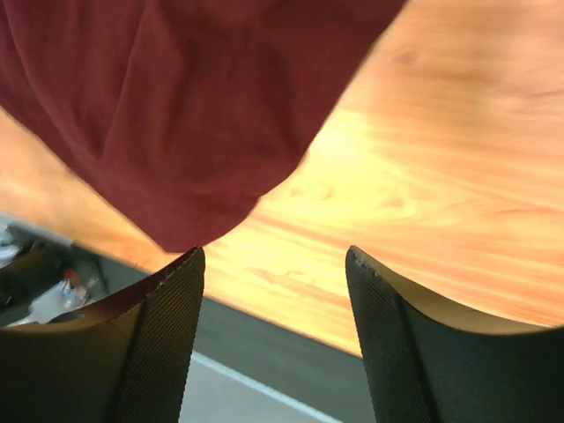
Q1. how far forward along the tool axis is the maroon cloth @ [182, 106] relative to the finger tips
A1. 13.7 centimeters.

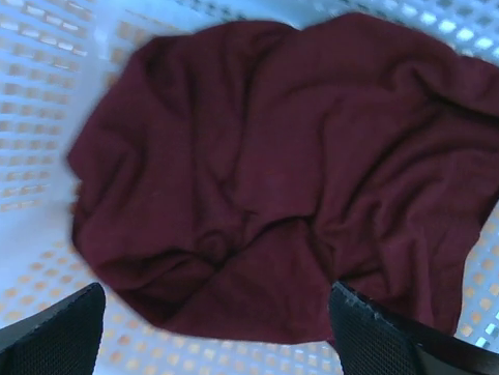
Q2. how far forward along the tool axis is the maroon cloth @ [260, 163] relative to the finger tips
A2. 11.1 centimeters.

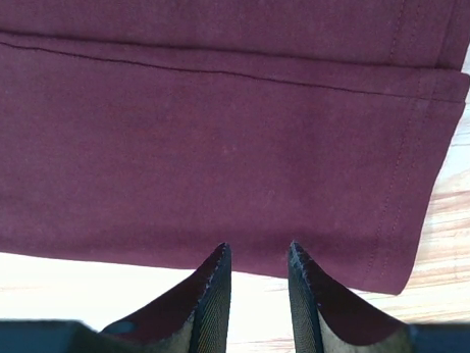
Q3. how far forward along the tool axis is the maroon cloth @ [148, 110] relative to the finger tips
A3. 6.8 centimeters.

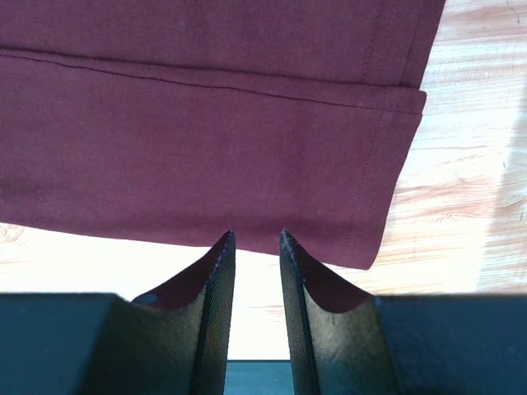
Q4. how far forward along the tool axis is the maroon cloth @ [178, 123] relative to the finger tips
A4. 7.3 centimeters.

